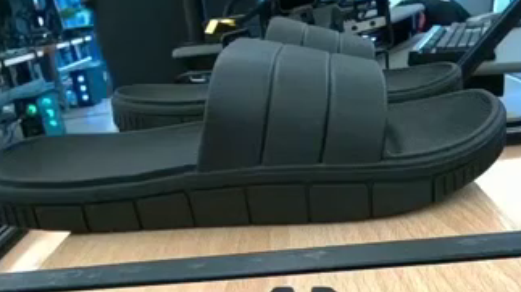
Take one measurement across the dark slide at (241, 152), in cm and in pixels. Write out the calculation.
Real size ≈ 7.2 cm
Endpoints: (237, 41), (245, 223)
Apparent size = √((245 - 237)² + (223 - 41)²) = 182 px
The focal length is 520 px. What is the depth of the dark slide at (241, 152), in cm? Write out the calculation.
Distance from the camera = focal length × real size / apparent size = 520 × 7.2 / 182 = 20.6 cm
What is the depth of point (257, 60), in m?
0.199
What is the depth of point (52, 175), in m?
0.209
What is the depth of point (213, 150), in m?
0.192
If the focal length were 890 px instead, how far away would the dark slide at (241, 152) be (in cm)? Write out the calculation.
Distance from the camera = focal length × real size / apparent size = 890 × 7.2 / 182 = 35.2 cm
